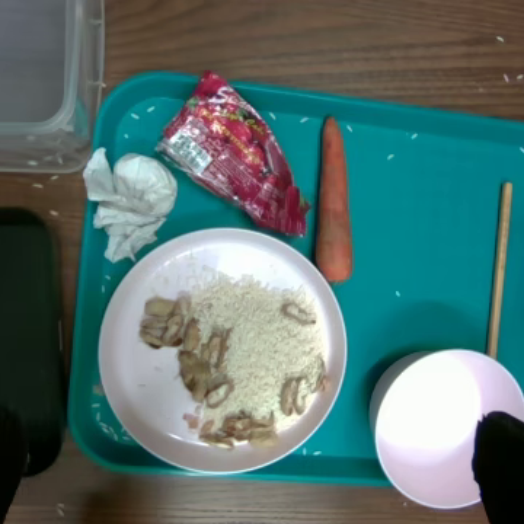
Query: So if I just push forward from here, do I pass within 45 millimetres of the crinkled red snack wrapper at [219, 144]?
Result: Yes.
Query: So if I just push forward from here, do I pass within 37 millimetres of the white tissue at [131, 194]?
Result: No.
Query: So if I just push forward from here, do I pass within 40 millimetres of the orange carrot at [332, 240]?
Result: No.
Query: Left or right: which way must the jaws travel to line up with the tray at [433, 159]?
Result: Right.
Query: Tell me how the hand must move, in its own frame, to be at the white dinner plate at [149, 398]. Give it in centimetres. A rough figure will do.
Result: Left by 8 centimetres, down by 18 centimetres and forward by 21 centimetres.
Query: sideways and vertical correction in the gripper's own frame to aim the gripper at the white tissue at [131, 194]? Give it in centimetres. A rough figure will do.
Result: Left by 8 centimetres and down by 3 centimetres.
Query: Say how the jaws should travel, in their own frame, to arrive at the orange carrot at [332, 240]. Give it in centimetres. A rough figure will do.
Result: Right by 6 centimetres, down by 7 centimetres and forward by 26 centimetres.
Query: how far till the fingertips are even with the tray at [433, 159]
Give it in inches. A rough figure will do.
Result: 12 inches.
